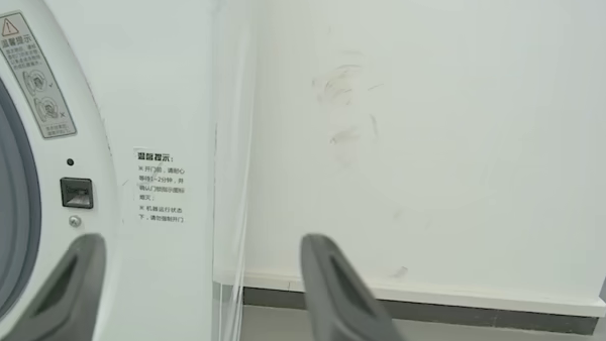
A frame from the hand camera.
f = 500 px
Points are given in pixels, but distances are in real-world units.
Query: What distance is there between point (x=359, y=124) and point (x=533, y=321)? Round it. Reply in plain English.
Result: Around 54 centimetres.
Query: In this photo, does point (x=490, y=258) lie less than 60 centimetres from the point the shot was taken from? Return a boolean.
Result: false
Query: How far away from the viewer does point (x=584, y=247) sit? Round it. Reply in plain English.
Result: 102 centimetres.
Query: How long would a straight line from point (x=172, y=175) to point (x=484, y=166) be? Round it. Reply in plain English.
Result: About 77 centimetres.
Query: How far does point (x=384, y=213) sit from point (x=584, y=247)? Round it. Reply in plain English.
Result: About 36 centimetres.
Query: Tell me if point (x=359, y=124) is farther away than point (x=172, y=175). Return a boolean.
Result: true
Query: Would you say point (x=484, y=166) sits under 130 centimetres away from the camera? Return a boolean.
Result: true
